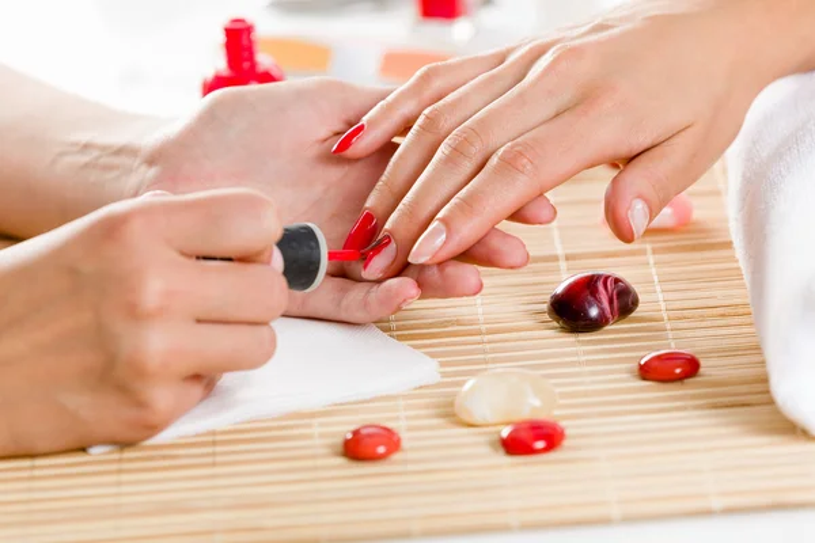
distance from the white towel near (x=309, y=376) to the decorative glass stone near (x=504, y=398) - 0.07 meters
distance from the small red pebble near (x=668, y=365) to the nail polish brush near (x=310, y=255) - 0.12 meters
distance from the red bottle near (x=242, y=61) to the dark red marbled stone near (x=592, y=302) - 0.22 meters
distance from the point at (x=239, y=296) to the point at (x=132, y=177) - 0.15 meters
distance from the point at (x=158, y=285) to the point at (x=454, y=220) - 0.12 meters
